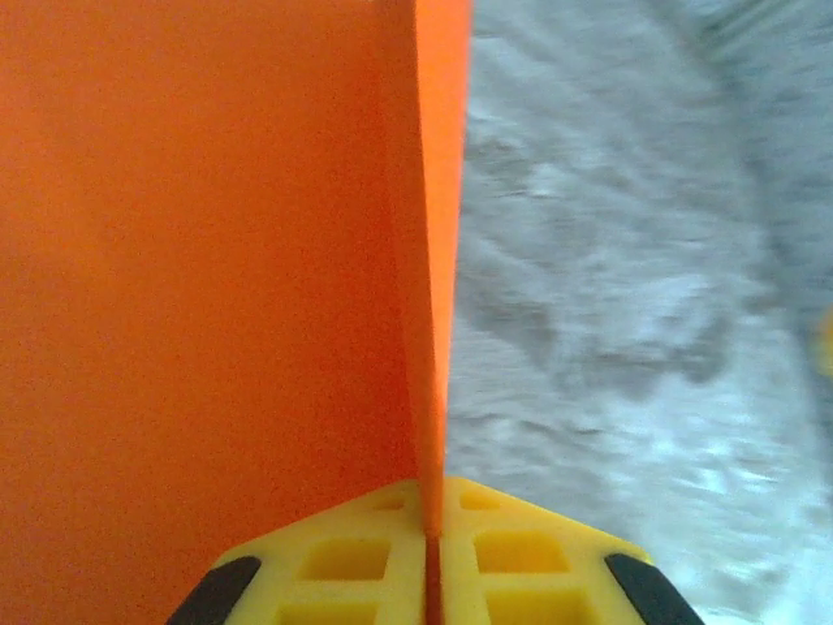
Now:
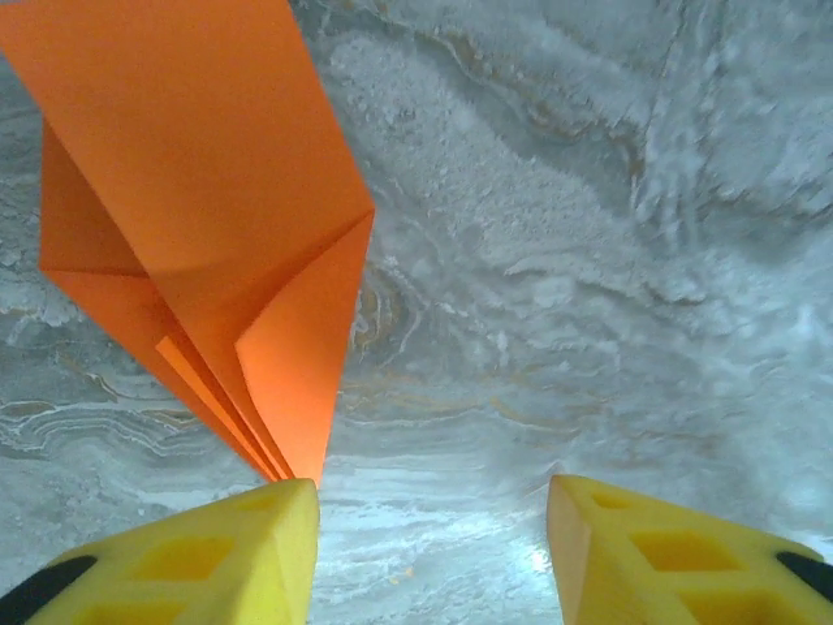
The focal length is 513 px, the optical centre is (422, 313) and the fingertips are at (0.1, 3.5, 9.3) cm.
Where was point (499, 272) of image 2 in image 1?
[469, 418]
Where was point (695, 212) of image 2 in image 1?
[588, 365]
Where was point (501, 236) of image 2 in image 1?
[469, 389]
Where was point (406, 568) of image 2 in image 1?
out of view
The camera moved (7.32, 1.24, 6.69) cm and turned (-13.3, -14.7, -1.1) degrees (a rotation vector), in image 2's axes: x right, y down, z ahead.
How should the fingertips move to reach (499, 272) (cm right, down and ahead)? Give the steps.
Same point in image 1: (469, 418)
Lens distortion: small
Corrected for the turn = (469, 418) rotated by (13.3, 14.7, 1.1) degrees = (605, 302)
Parallax in x = 605 - 499 = 106 px
Pixels from centre = 605 - 422 = 183 px
Depth = (focal length * move right - pixels from centre * move ahead) / parallax = (513 * 7.32 - 183 * 6.69) / 106 = (3755.16 - 1224.27) / 106 = 2530.89 / 106 = 23.9 cm
Right of the camera = (x - centre x) * depth / focal length = (499 - 422) * 23.9 / 513 = 3.6 cm
Down from the camera = (y - centre y) * depth / focal length = (272 - 313) * 23.9 / 513 = -1.9 cm
From the fingertips = (right, down, depth) - fingertips = (3.6, -1.9, 23.9) - (0.1, 3.5, 9.3) = (3.5, -5.4, 14.6) cm
Between the fingers? no
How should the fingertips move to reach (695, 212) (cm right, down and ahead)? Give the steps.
Same point in image 1: (588, 365)
Lens distortion: small
Corrected for the turn = (588, 365) rotated by (13.3, 14.7, 1.1) degrees = (752, 249)
Parallax in x = 752 - 695 = 57 px
Pixels from centre = 752 - 422 = 330 px
Depth = (focal length * move right - pixels from centre * move ahead) / parallax = (513 * 7.32 - 330 * 6.69) / 57 = (3755.16 - 2207.7) / 57 = 1547.46 / 57 = 27.1 cm
Right of the camera = (x - centre x) * depth / focal length = (695 - 422) * 27.1 / 513 = 14.4 cm
Down from the camera = (y - centre y) * depth / focal length = (212 - 313) * 27.1 / 513 = -5.3 cm
From the fingertips = (right, down, depth) - fingertips = (14.4, -5.3, 27.1) - (0.1, 3.5, 9.3) = (14.3, -8.8, 17.8) cm
Between the fingers? no
